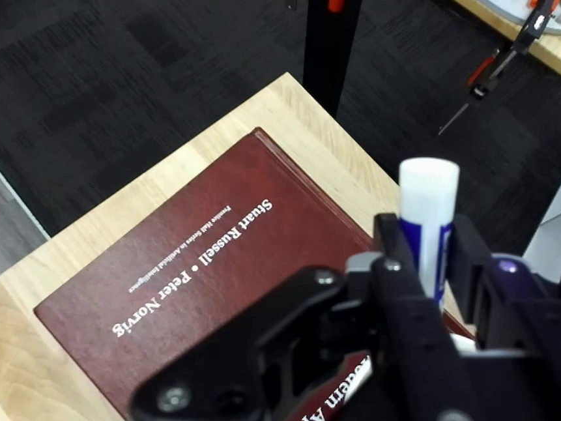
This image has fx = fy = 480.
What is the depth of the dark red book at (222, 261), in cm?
31.4
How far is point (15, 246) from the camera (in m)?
1.178
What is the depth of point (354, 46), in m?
1.480
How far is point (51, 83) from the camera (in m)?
1.314
